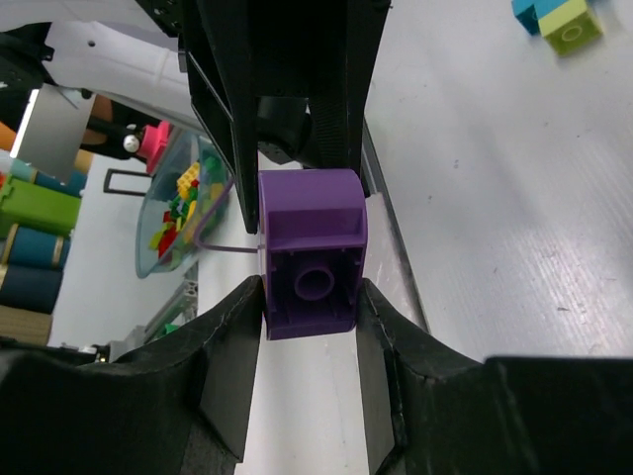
Question: Need to know how long the purple lego @ (x=313, y=228) is before moving on. Reply in plain English.
Answer: around 56 mm

Question: How far should the jaws open to grab the purple lego @ (x=313, y=228)? Reply in plain English.
Answer: Looks like 32 mm.

Question: Say which is more distant from the camera: the purple lego @ (x=313, y=228) or the yellow-green lego @ (x=190, y=175). Reply in plain English.
Answer: The farther one is the yellow-green lego.

Question: How far off is the purple lego @ (x=313, y=228) from the yellow-green lego @ (x=190, y=175)? Reply in plain English.
Answer: About 815 mm apart.

